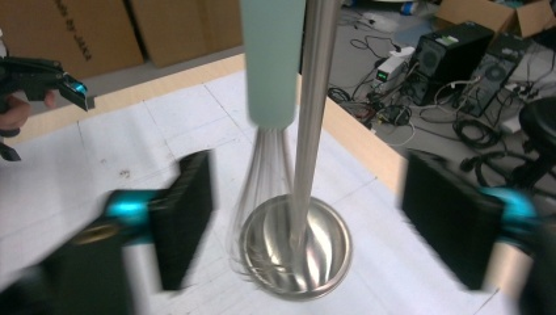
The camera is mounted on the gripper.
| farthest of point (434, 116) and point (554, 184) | point (434, 116) |
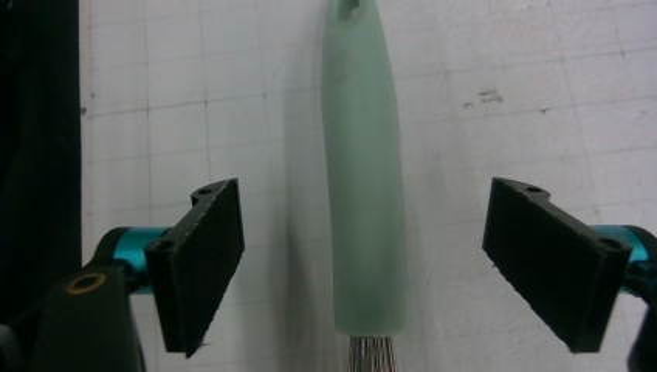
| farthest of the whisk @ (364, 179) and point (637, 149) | point (637, 149) |
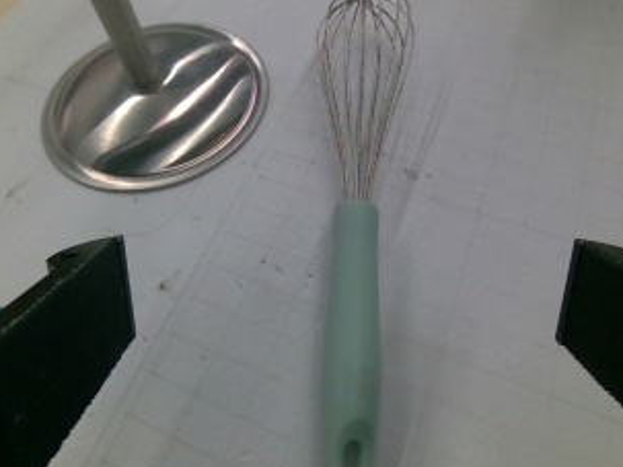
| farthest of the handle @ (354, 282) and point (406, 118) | point (406, 118) |
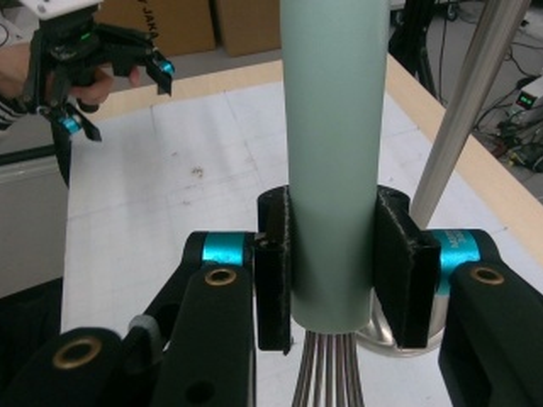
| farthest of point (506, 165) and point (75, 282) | point (506, 165) |
